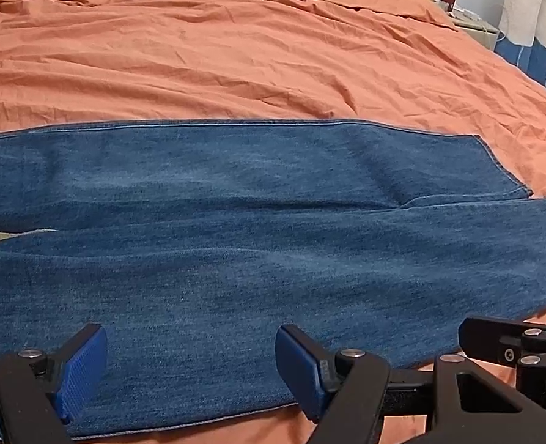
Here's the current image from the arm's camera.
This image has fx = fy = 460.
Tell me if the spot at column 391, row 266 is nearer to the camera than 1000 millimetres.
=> yes
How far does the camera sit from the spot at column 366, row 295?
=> 38.8 centimetres.
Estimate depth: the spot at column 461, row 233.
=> Roughly 48.4 centimetres from the viewpoint.
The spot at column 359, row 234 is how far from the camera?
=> About 44.6 centimetres from the camera.
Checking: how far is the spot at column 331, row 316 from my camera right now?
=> About 37.3 centimetres.
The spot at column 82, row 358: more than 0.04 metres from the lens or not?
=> yes
